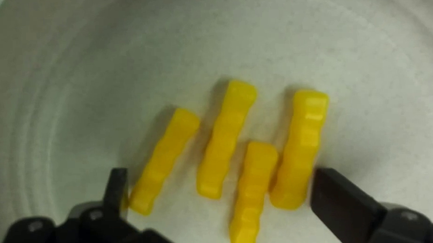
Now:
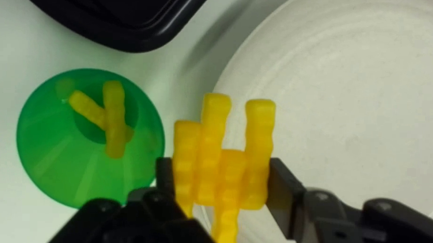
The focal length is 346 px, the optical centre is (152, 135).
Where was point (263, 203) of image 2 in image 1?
moved
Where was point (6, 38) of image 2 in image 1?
out of view
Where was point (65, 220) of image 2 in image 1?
out of view
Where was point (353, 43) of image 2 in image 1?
out of view
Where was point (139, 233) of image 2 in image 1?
on the gripper
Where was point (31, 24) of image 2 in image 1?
out of view
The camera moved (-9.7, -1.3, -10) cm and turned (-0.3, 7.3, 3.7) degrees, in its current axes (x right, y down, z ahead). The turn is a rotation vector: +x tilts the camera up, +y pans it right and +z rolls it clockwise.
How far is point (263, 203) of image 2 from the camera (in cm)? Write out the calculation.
Match in image 1: it moved, so can't triangulate
Estimated depth ≈ 16.8 cm
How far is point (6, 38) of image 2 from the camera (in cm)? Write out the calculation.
Match in image 1: out of view, so can't triangulate
Estimated depth ≈ 24.4 cm
